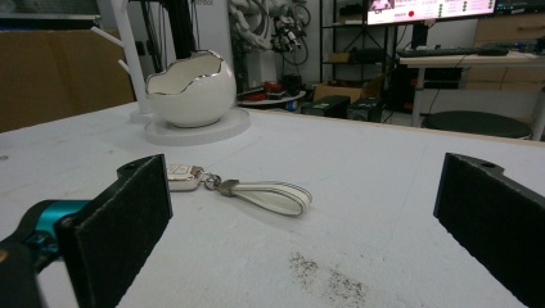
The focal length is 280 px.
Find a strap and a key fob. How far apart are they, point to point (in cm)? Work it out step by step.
Strap: pixel (255, 193), depth ≈ 24.7 cm
Key fob: pixel (183, 173), depth ≈ 27.3 cm
Offset in the image plane ≈ 7.3 cm
Depth offset = 27.3 − 24.7 = 2.6 cm
Straight-line distance = √(offset in the image plane² + depth offset²) = √(7.3² + 2.6²) = 7.7 cm
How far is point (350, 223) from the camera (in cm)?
20.5
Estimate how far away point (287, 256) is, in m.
0.180
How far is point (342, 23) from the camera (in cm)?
282.9
